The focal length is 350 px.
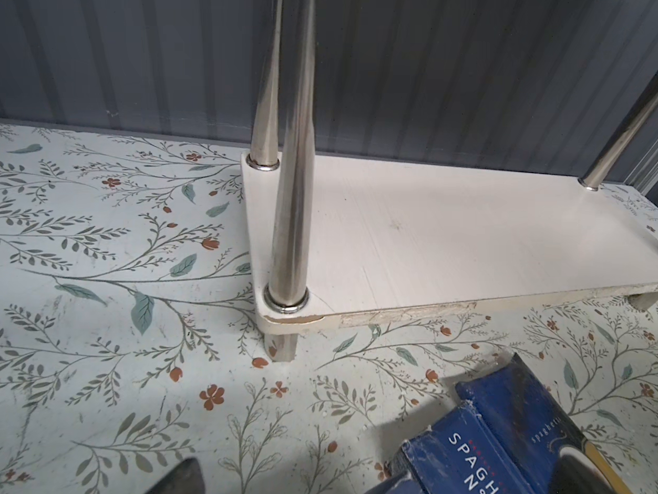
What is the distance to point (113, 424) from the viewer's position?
23.6 cm

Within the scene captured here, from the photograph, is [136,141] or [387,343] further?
[136,141]

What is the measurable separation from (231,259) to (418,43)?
1.226 ft

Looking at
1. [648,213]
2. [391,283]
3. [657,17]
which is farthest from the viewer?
[648,213]

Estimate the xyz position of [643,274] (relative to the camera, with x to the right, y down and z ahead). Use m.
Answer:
(0.346, 0.027, 0.344)

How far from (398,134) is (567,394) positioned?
424 millimetres

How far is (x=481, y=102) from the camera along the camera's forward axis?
0.56 meters

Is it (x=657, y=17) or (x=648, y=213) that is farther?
(x=648, y=213)

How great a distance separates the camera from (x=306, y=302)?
24.4 cm

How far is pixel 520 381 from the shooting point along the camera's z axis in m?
0.27

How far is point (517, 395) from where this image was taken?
0.26 metres

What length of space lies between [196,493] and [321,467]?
163mm

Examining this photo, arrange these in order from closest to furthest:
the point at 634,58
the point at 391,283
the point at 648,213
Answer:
the point at 391,283 → the point at 634,58 → the point at 648,213

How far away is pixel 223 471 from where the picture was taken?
0.22 metres

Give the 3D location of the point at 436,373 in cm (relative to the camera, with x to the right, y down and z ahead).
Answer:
(9.5, 10.5, 29.5)

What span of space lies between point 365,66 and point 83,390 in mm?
460

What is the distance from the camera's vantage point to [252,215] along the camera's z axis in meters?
0.30

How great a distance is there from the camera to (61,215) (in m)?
0.36

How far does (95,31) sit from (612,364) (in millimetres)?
655

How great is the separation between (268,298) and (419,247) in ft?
0.46

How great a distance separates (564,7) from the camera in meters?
0.49

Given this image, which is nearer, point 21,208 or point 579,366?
point 579,366

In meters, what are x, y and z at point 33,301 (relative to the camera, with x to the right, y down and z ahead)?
(-0.215, 0.039, 0.292)
